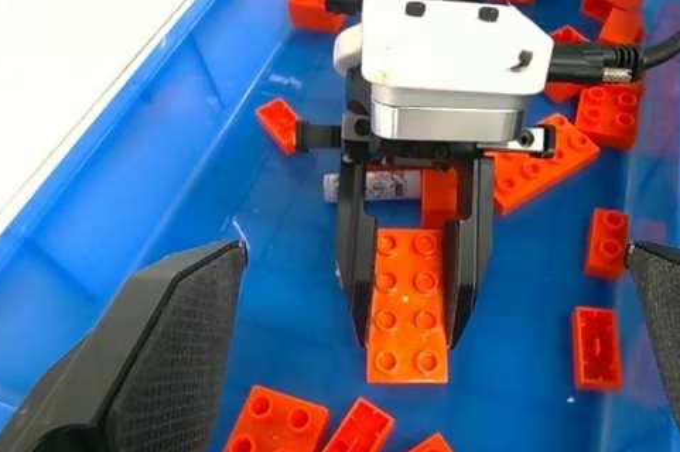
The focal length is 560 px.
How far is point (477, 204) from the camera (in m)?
0.206
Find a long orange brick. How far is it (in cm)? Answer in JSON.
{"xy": [409, 301], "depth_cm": 21.4}
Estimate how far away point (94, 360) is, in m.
0.062
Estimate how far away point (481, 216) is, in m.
0.205
